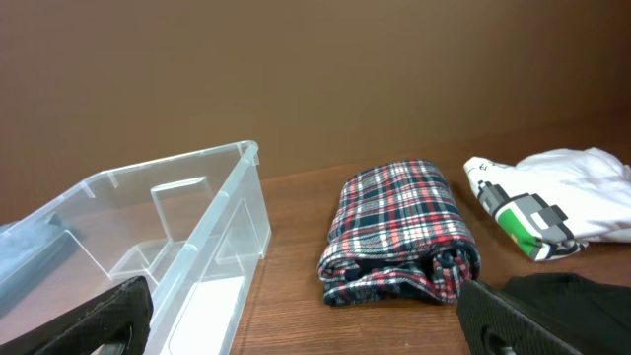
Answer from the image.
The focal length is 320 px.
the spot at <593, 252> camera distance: 30.9 cm
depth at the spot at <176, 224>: 50.0 cm
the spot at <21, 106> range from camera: 60.5 cm
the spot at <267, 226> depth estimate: 45.6 cm
